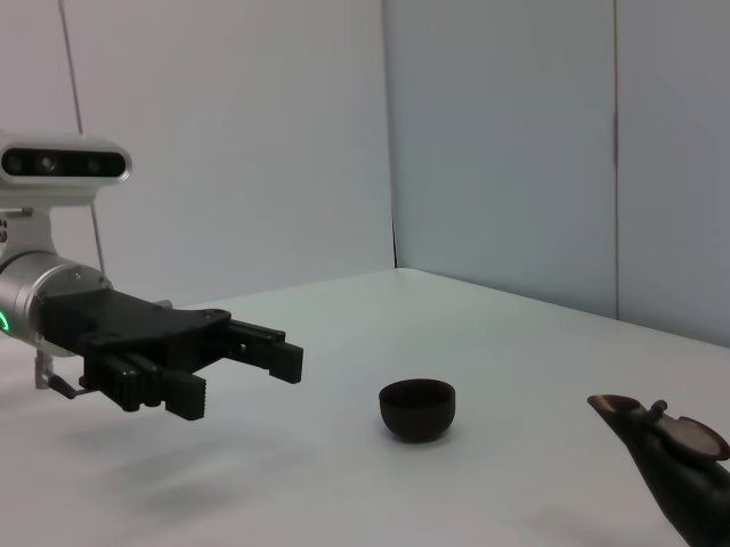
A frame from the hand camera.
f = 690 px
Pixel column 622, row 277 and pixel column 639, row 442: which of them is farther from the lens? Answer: Pixel column 622, row 277.
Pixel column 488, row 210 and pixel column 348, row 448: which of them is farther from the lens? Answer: Pixel column 488, row 210.
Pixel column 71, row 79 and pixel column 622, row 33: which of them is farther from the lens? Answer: Pixel column 71, row 79.
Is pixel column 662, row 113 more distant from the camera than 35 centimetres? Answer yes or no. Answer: Yes.
